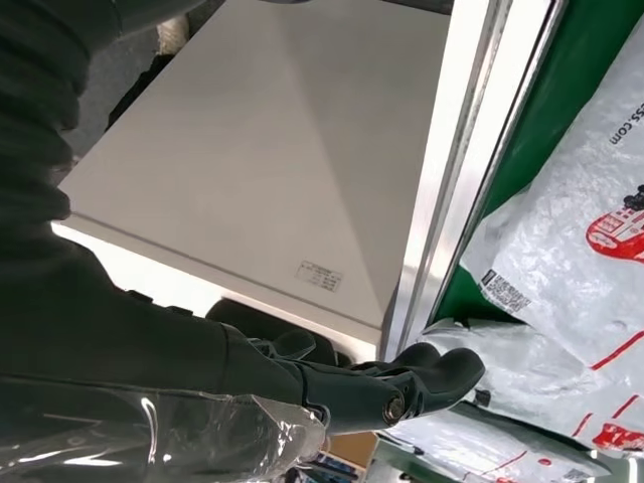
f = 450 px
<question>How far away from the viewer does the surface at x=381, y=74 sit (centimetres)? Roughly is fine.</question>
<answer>85 centimetres</answer>
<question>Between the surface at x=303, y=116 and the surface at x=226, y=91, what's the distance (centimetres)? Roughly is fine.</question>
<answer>16 centimetres</answer>
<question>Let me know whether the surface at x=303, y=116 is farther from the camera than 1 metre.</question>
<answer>Nope</answer>
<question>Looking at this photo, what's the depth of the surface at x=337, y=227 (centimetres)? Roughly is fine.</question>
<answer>70 centimetres</answer>
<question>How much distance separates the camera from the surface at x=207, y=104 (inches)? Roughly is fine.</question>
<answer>33 inches</answer>
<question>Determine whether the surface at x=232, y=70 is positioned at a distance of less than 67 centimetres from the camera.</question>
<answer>Nope</answer>
